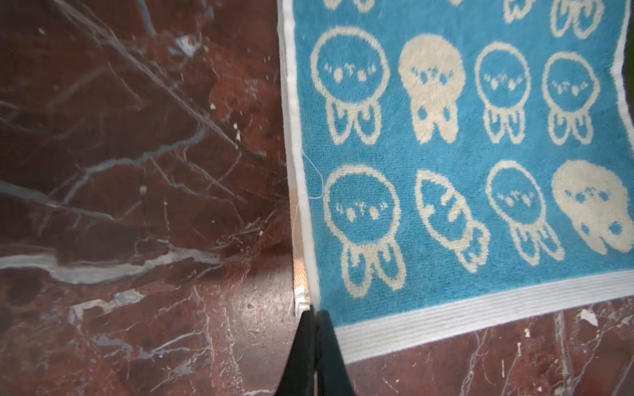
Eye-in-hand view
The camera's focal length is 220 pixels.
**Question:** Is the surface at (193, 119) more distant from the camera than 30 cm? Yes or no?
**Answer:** No.

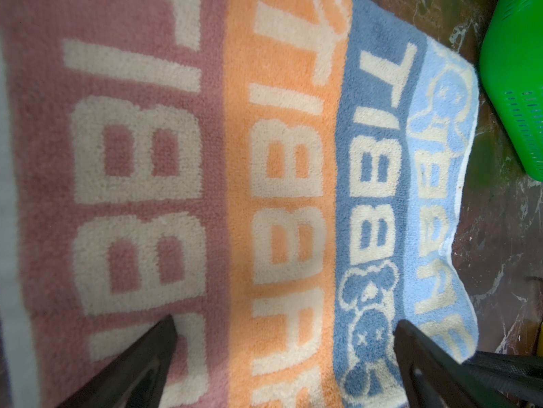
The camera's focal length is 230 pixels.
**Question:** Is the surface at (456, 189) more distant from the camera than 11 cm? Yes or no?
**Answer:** Yes.

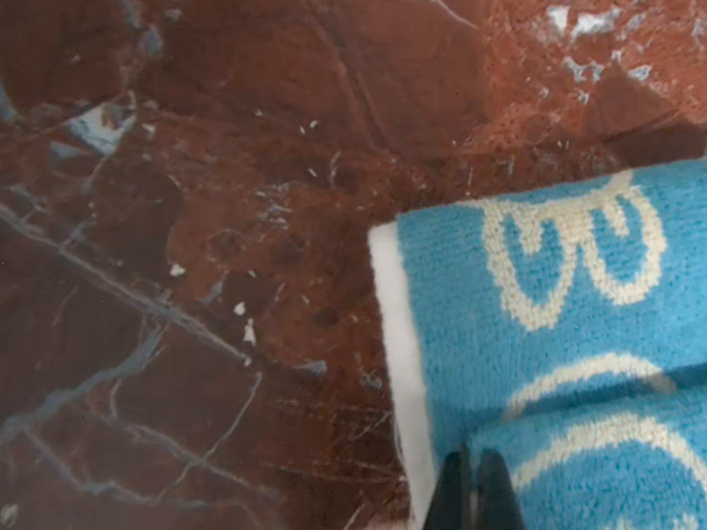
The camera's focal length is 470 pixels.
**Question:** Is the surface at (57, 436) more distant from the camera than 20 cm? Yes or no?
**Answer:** No.

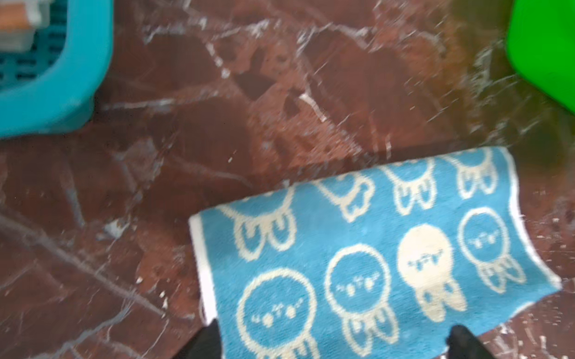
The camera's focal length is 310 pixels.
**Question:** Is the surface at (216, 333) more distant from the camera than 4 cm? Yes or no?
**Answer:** Yes.

